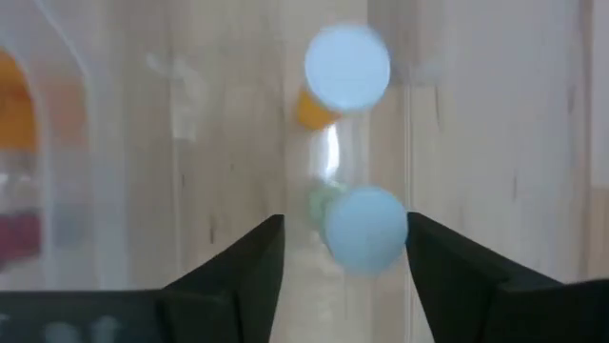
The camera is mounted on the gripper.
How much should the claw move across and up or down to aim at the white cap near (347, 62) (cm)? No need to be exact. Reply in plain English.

To face the white cap near (347, 62) head-on, the hand should translate 0 cm right and 5 cm up.

